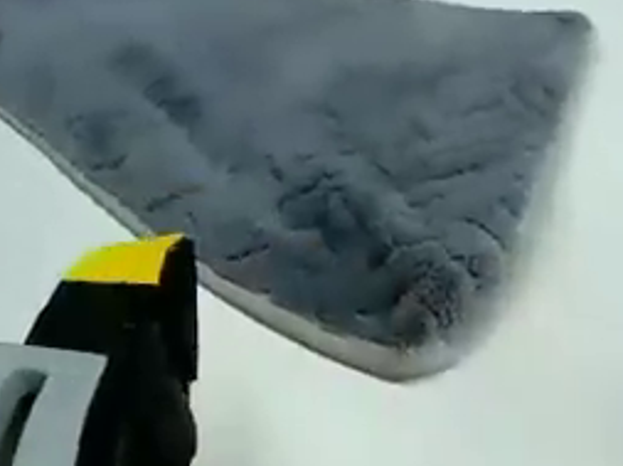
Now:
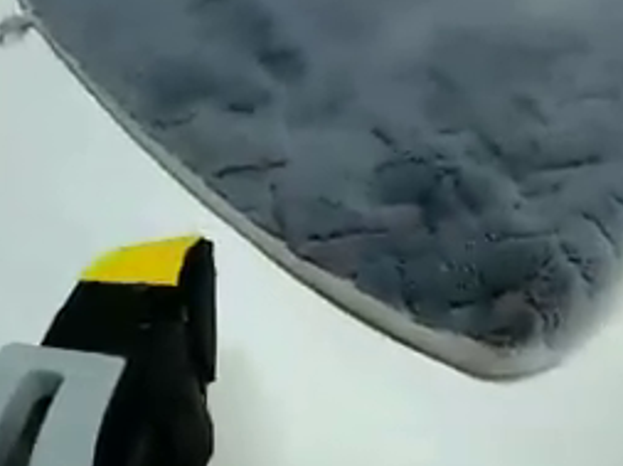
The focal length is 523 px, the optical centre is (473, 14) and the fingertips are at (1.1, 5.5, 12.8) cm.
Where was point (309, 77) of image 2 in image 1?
[221, 118]
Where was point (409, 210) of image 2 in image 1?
[311, 233]
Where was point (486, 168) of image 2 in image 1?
[374, 184]
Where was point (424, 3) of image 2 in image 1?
[324, 44]
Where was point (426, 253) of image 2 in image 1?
[330, 267]
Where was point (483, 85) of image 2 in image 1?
[376, 110]
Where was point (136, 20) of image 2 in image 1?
[65, 82]
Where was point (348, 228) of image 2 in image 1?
[259, 248]
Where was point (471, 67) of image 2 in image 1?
[362, 97]
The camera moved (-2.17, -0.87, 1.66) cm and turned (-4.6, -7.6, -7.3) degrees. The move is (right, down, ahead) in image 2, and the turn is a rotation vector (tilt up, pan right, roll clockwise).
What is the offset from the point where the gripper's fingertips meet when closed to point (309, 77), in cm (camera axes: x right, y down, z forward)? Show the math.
Match in image 1: (221, 118)
Lens distortion: too large to triangulate
Estimated depth ≈ 22.8 cm
Right of the camera ≈ -7.5 cm
Down from the camera ≈ 2.9 cm
From the fingertips = (right, down, depth) - fingertips = (-7.5, 2.9, 22.8) - (1.1, 5.5, 12.8) = (-8.6, -2.6, 10.0) cm
Would closing now pinch that exact spot? no
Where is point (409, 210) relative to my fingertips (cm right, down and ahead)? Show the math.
Match in image 1: (311, 233)
Lens distortion: too large to triangulate
Estimated depth ≈ 15.8 cm
Right of the camera ≈ -2.0 cm
Down from the camera ≈ 6.3 cm
From the fingertips = (right, down, depth) - fingertips = (-2.0, 6.3, 15.8) - (1.1, 5.5, 12.8) = (-3.1, 0.8, 3.0) cm
Would closing now pinch that exact spot? no
